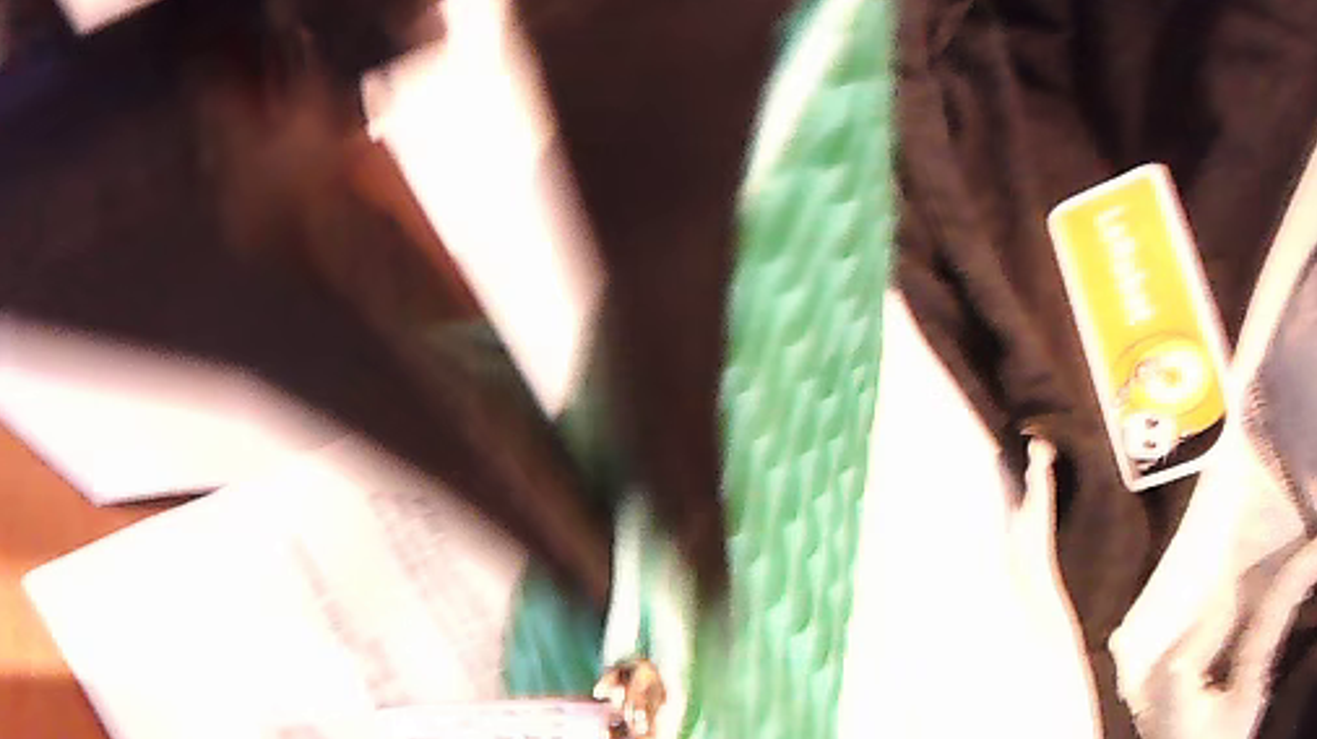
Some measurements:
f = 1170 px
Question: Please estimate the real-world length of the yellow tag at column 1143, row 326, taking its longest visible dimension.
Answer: approx. 10.0 centimetres

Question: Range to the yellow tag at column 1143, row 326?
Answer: approx. 36.8 centimetres

